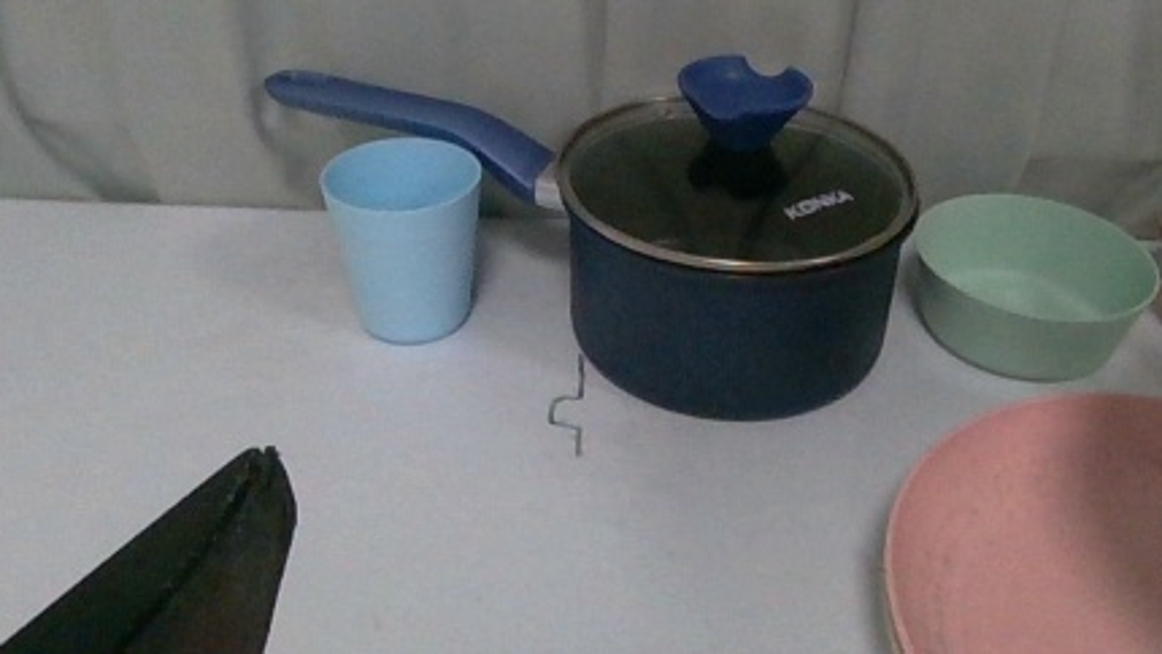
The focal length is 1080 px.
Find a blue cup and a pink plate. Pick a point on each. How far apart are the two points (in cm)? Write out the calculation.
Blue cup: at (403, 304), depth ~ 52.5 cm
Pink plate: at (1039, 628), depth ~ 39.0 cm
Offset in the image plane ~ 27.8 cm
Depth offset = 52.5 - 39.0 = 13.5 cm
Distance = sqrt(offset in the image plane**2 + depth offset**2) = sqrt(27.8**2 + 13.5**2) = 30.9 cm
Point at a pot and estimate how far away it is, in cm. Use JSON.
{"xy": [747, 177], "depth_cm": 50.4}
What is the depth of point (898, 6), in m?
0.54
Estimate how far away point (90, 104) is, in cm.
60.1
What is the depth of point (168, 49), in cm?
56.7
